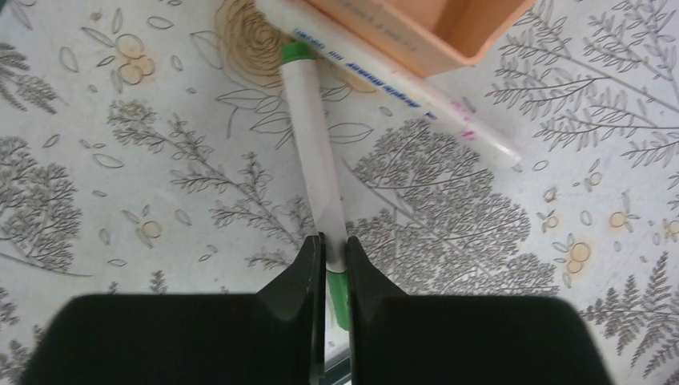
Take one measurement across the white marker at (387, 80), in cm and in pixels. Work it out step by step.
Physical span ~ 1.2 cm
Edge pixels: (381, 90), (398, 64)
Span in pixels = sqrt((398 - 381)**2 + (90 - 64)**2) = 31 px
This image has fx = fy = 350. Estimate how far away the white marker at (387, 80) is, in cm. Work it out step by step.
Distance = focal length * physical span / span in pixels = 350 * 1.2 / 31 = 13.5 cm
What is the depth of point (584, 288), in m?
0.176
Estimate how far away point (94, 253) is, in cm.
14.4
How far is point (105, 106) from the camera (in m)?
0.132
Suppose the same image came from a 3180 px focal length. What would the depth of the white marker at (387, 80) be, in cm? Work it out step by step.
Distance = focal length * physical span / span in pixels = 3180 * 1.2 / 31 = 123.1 cm
